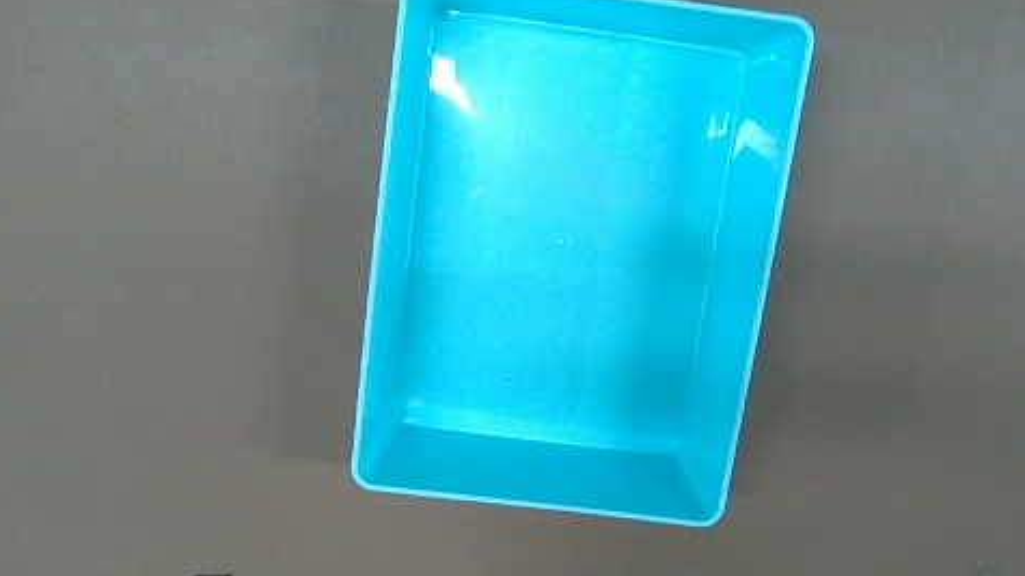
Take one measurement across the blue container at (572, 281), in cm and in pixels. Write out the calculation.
Physical size ~ 24.7 cm
Edge pixels: (376, 222), (769, 281)
Apparent size = sqrt((769 - 376)**2 + (281 - 222)**2) = 397 px
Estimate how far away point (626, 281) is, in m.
0.61
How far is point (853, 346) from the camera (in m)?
0.63
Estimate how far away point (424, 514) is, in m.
0.64
